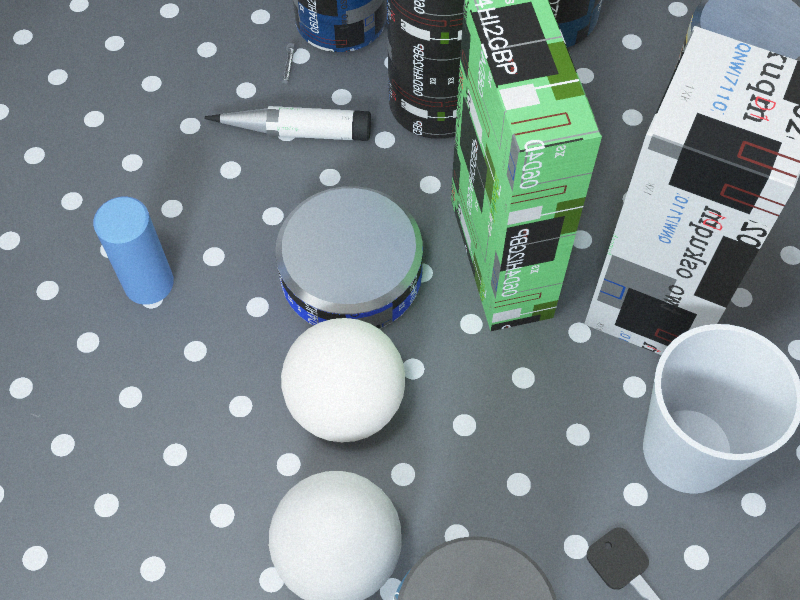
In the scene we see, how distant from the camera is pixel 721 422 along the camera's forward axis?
0.605m

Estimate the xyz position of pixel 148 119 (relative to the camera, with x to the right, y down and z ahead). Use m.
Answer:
(-0.164, -0.117, 0.712)

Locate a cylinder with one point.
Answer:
(134,249)

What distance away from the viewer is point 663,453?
0.559 metres

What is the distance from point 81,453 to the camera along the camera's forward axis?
60.7 centimetres

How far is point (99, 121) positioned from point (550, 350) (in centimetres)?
32.7

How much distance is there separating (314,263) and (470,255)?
0.315 ft

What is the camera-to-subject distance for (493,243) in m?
0.577

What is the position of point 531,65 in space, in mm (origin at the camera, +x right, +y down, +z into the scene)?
(60, -107, 501)

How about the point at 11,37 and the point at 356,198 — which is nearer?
the point at 356,198

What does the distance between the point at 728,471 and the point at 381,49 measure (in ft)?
1.201

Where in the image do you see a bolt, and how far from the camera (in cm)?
(287,69), 72.4 cm

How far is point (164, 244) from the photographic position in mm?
669

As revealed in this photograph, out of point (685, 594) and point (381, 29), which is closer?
point (685, 594)

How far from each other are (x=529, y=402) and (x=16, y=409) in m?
0.290

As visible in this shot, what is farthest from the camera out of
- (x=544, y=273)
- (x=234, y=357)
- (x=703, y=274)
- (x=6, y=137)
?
(x=6, y=137)

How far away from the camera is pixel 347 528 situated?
20.46 inches

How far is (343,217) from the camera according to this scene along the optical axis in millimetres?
636

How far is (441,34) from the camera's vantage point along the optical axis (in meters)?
0.610
